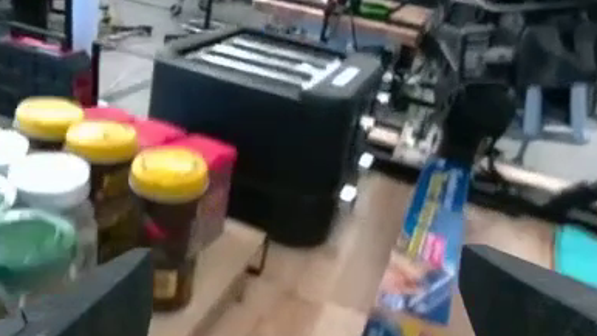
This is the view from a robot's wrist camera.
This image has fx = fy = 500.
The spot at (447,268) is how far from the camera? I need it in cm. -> The camera is separated from the spot at (447,268) by 44.8 cm.
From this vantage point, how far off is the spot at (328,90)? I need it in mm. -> Measured from the camera, the spot at (328,90) is 486 mm away.
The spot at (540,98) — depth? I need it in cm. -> In this image, the depth of the spot at (540,98) is roughly 57.1 cm.
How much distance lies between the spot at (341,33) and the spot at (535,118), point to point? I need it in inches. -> The distance from the spot at (341,33) to the spot at (535,118) is 68.9 in.
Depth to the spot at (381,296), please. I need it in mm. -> The spot at (381,296) is at a depth of 393 mm.
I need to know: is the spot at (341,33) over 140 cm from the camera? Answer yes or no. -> yes
